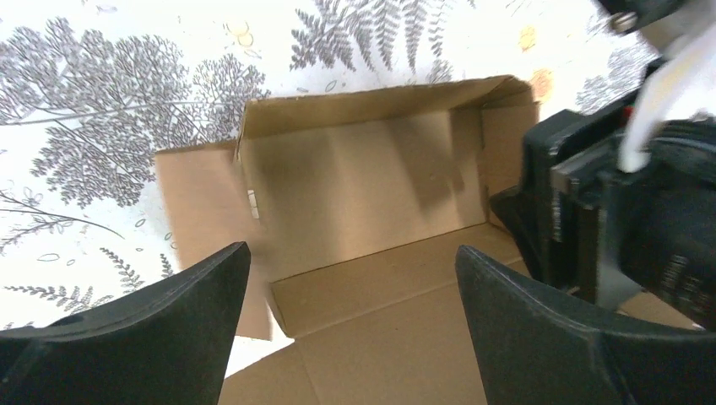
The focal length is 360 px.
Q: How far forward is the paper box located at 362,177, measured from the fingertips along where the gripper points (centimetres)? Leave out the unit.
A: 8.7
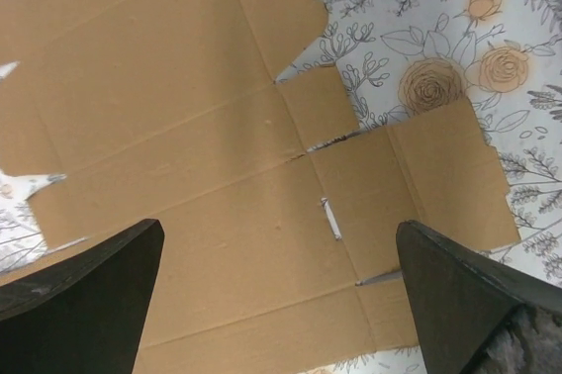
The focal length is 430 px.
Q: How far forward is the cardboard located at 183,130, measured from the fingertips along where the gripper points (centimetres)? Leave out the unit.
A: 12.8
